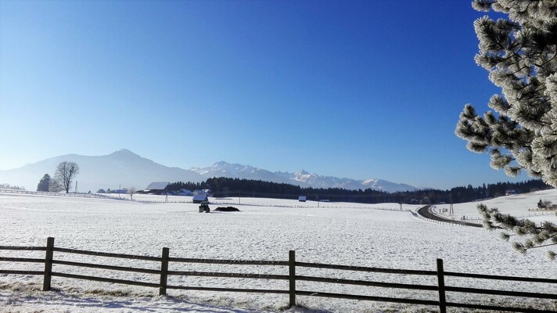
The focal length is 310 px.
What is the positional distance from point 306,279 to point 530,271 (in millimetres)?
16285

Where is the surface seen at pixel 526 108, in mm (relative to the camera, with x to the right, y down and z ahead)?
(3944, -764, 4883)

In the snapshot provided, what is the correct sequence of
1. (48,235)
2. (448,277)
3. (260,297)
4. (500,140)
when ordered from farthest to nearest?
(48,235)
(448,277)
(260,297)
(500,140)

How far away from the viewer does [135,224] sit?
117ft

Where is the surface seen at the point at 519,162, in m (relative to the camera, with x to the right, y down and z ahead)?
(4.63, 0.11, 5.89)

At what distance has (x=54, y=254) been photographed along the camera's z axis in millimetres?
17688

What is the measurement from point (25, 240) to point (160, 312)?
62.2 feet

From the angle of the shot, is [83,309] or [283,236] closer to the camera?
[83,309]

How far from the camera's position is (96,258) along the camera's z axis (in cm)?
1730

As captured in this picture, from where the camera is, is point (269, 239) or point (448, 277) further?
point (269, 239)

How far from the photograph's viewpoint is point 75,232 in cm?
2686

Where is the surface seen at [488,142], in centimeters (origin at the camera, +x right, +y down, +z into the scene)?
(546, -36, 800)

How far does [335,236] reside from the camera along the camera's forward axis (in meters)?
30.9

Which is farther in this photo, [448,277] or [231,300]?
[448,277]

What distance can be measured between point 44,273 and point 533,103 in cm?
1518

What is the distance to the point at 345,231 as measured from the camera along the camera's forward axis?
36.5m

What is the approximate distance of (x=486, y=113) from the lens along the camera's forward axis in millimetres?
8242

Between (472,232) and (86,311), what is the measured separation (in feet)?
147

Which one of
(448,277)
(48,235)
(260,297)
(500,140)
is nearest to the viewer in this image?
(500,140)

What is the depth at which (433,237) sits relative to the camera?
34125 mm

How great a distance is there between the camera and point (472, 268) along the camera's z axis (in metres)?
18.7

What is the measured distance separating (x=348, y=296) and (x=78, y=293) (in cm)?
942

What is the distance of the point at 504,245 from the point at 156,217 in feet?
143
